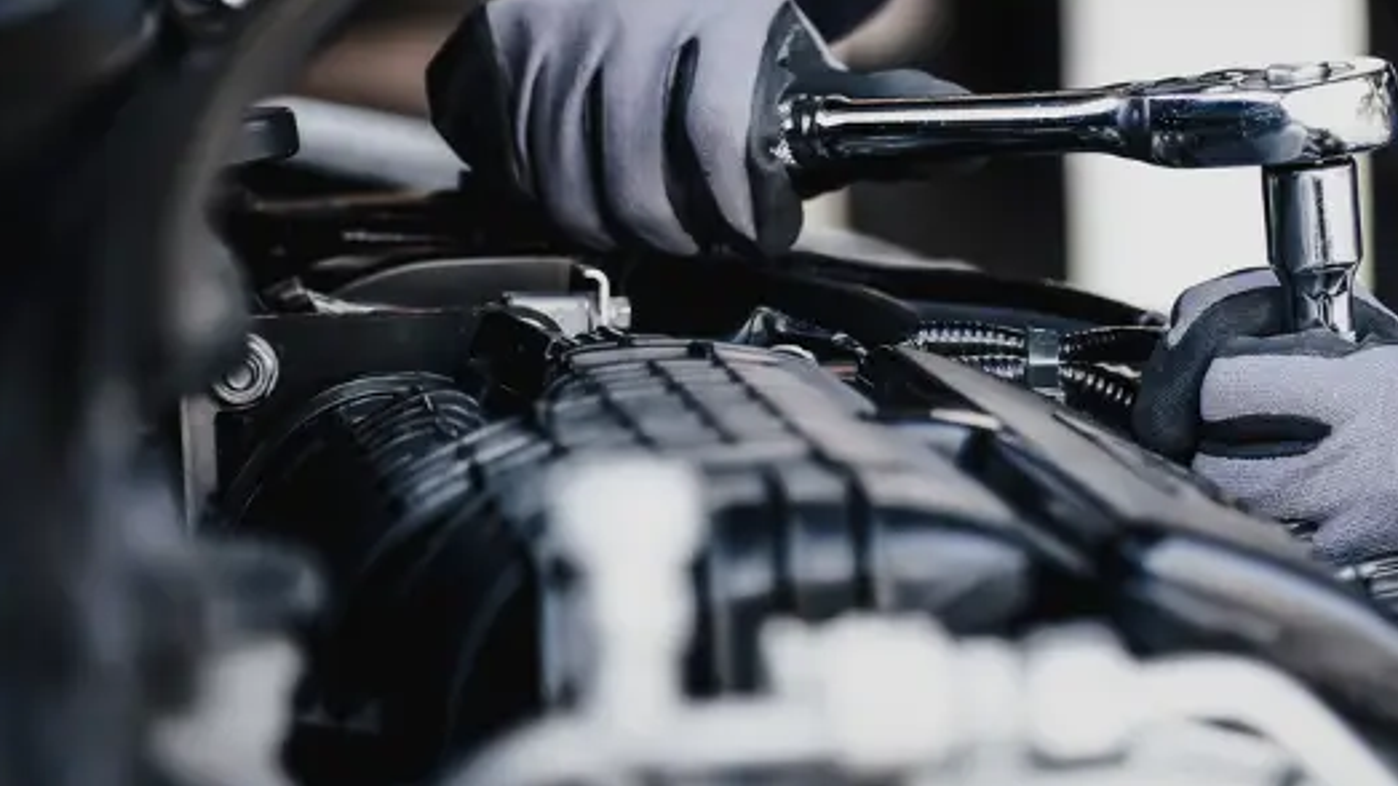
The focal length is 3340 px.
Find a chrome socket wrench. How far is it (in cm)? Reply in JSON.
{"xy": [1158, 135], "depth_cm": 94.4}
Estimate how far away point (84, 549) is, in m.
0.705
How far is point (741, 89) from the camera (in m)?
1.108
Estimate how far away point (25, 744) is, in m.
0.695
